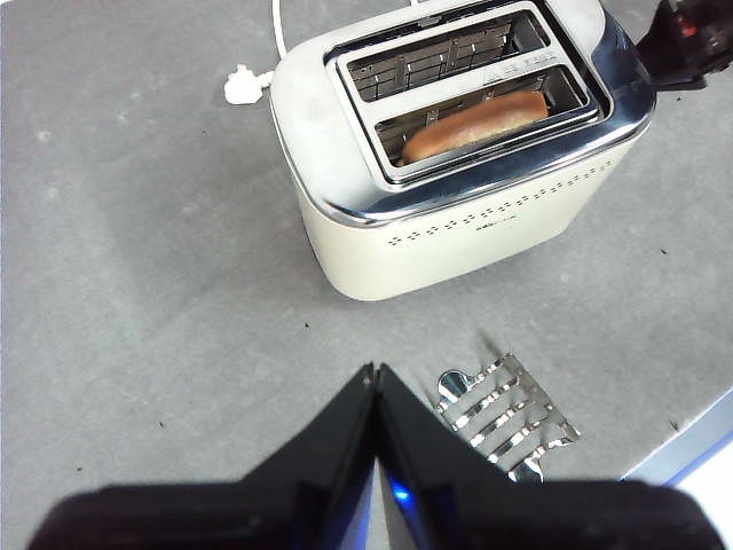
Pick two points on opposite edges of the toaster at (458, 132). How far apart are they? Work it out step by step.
Real size ~ 24.9 cm
Edges: (296, 186), (645, 70)
Size in the image = sqrt((645 - 296)**2 + (186 - 70)**2) = 368 px
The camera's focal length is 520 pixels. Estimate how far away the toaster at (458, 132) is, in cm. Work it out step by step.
Depth = focal length * real size / size in the image = 520 * 24.9 / 368 = 35.2 cm
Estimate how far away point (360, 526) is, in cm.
9.7
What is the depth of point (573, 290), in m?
0.493
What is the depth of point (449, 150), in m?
0.325
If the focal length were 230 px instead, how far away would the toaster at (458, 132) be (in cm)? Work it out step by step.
Depth = focal length * real size / size in the image = 230 * 24.9 / 368 = 15.6 cm
